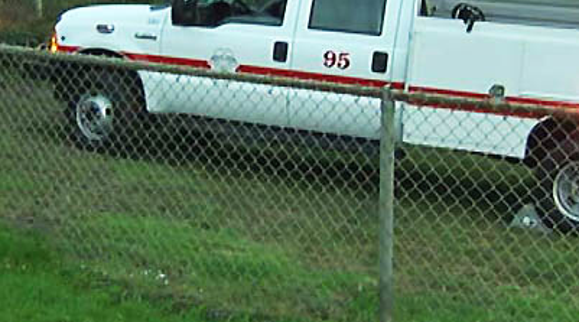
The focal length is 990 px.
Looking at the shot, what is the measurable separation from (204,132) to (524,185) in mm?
2952

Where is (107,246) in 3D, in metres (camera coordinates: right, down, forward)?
(-1.04, 0.49, 5.68)

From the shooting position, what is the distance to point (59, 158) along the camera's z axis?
26.3ft

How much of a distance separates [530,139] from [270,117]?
2.32m

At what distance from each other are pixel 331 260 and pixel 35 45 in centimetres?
860

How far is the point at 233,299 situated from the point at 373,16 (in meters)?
4.13

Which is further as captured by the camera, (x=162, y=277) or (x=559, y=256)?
(x=559, y=256)

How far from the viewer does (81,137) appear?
9.26 m

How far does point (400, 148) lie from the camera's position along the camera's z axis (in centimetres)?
829

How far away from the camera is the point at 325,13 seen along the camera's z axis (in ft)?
28.5

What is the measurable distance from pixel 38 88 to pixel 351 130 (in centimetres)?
317

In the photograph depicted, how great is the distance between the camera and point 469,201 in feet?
28.3

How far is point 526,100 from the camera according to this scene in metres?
7.71

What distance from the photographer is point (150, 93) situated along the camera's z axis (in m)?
9.10

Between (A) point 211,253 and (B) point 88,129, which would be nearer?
(A) point 211,253

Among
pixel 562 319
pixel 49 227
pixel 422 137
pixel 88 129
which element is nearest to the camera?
pixel 562 319

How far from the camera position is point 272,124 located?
878cm

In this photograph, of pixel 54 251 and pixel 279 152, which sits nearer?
pixel 54 251

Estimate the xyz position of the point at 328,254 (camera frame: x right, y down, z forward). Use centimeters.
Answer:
(25, 60, 636)

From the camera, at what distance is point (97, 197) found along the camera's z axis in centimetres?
709

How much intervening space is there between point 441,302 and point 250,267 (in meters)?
1.09

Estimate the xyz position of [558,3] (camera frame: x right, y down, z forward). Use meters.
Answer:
(2.23, -1.31, 8.14)

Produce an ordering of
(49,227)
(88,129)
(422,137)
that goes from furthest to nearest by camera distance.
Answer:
(88,129)
(422,137)
(49,227)
